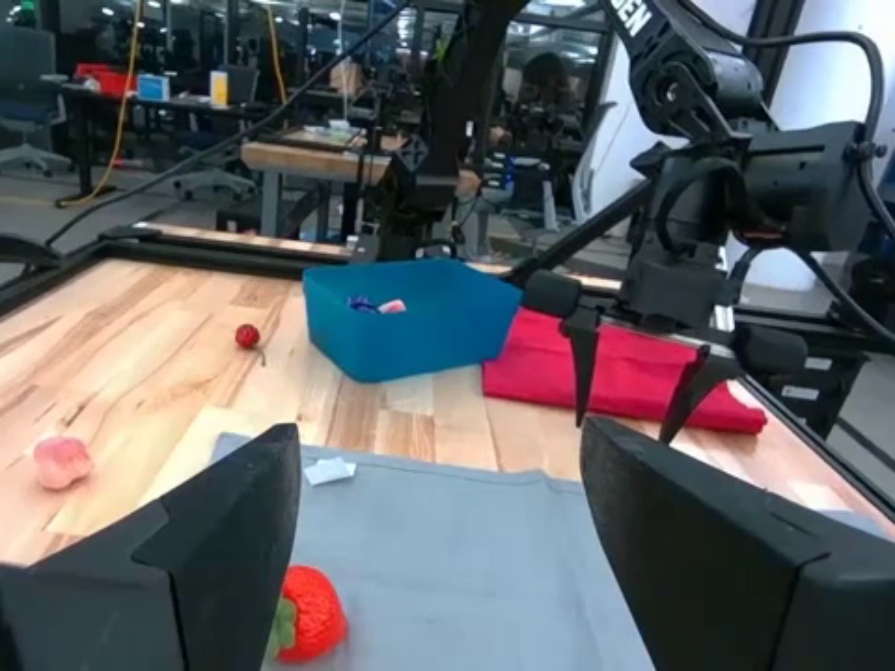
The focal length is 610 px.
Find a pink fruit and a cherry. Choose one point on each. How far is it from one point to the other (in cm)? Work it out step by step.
Pink fruit: pixel (62, 459), depth ~ 35.0 cm
Cherry: pixel (248, 336), depth ~ 55.6 cm
Gap across the image ~ 9.7 cm
Depth gap = 55.6 - 35.0 = 20.6 cm
Straight-line distance = sqrt(gap across the image**2 + depth gap**2) = sqrt(9.7**2 + 20.6**2) = 22.8 cm
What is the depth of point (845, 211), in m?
0.35
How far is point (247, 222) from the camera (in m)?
2.66
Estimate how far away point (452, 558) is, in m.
0.34
